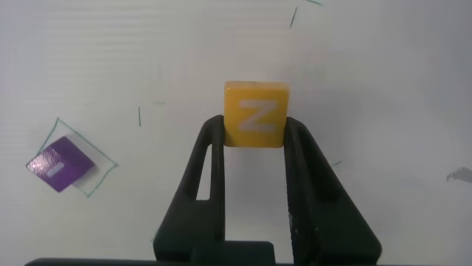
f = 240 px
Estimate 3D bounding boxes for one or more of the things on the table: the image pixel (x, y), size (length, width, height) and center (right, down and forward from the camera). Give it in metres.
purple cube: [61, 163], [0.032, 0.029, 0.015], [-0.126, 0.022, 0.173] m

